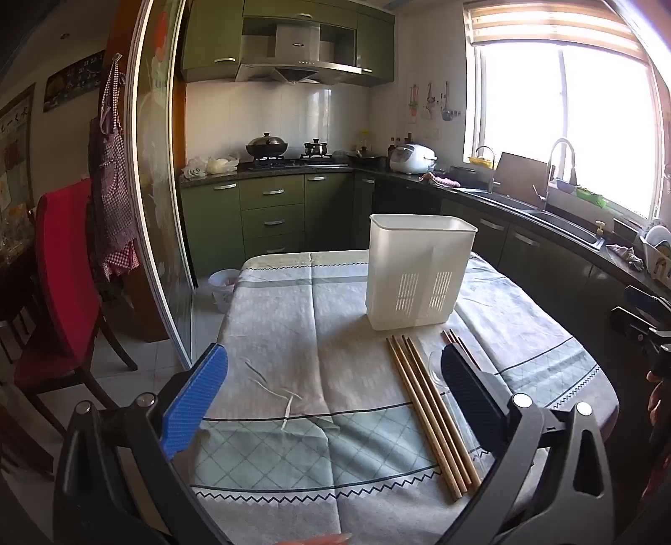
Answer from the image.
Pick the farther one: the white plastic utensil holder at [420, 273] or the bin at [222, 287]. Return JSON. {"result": "bin"}
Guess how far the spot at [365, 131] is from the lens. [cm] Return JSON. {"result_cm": 225.2}
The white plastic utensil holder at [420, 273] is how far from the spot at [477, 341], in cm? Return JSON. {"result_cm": 15.2}
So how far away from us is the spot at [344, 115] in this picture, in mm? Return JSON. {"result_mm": 2131}
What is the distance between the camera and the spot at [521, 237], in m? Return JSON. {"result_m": 0.810}
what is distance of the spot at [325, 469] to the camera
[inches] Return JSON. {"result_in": 7.4}
